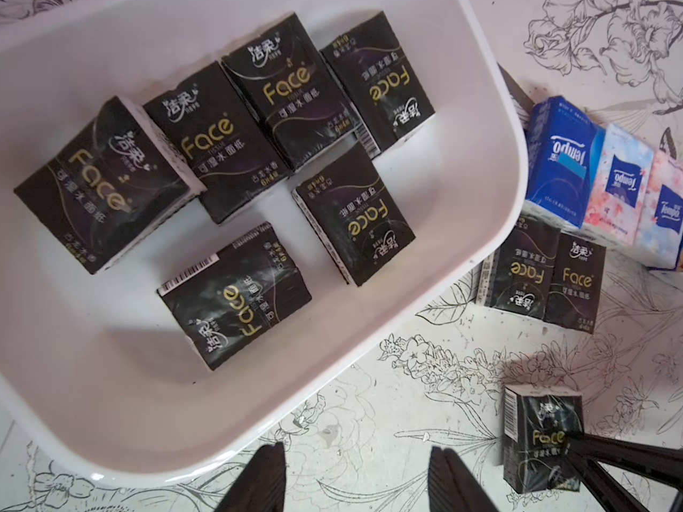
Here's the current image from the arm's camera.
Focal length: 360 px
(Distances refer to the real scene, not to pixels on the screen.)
Between point (473,129) and point (679,14), the distance is 281 millimeters.
In camera coordinates, point (291,1) has a depth of 187 millimeters.
The direct distance between point (445,397) and point (676,2) works out to 379 millimeters.
From point (547,27) to point (315,408) it is 307 millimeters.
The estimated depth of point (676,2) from the camera is 305 millimeters.
Between point (315,408) and point (547,27), the object deeper in the scene is point (547,27).
Looking at point (445,397) and point (679,14), what sits nearer the lens is point (445,397).
